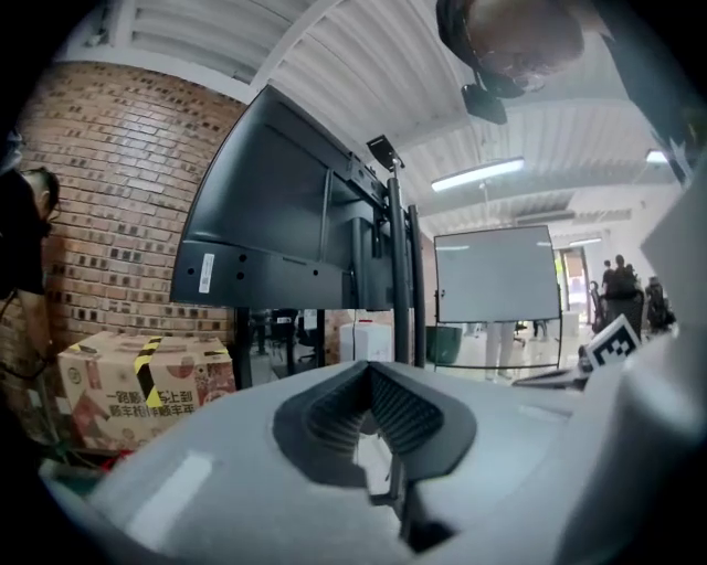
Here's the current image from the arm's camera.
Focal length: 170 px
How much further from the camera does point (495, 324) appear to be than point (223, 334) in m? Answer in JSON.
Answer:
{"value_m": 1.02}
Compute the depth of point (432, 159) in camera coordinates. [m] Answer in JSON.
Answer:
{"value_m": 1.79}
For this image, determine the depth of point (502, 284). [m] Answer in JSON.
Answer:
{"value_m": 1.19}
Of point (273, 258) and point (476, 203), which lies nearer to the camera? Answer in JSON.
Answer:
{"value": "point (273, 258)"}
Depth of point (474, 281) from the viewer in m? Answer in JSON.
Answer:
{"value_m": 1.33}
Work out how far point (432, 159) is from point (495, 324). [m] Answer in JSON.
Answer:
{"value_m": 2.28}
